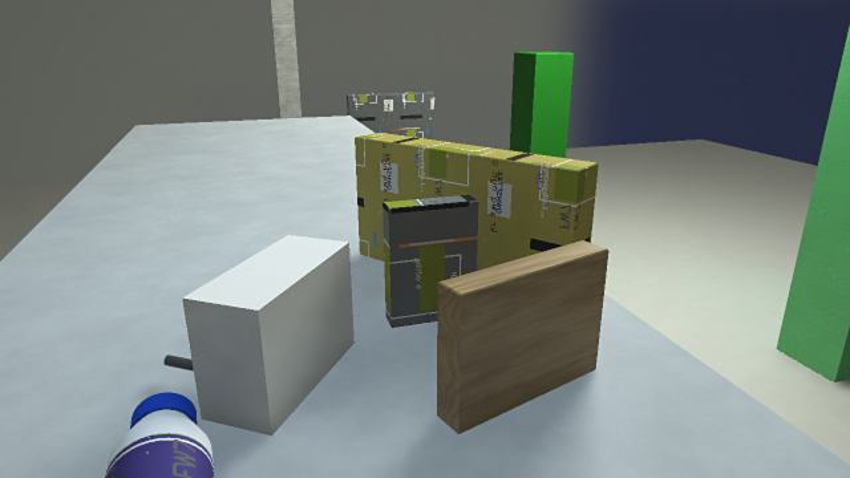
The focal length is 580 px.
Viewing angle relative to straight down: 70 deg
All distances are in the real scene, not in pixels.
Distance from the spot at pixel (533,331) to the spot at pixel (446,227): 11.5 cm
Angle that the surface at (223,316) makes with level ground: 90 deg
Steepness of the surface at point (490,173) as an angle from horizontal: 90 deg
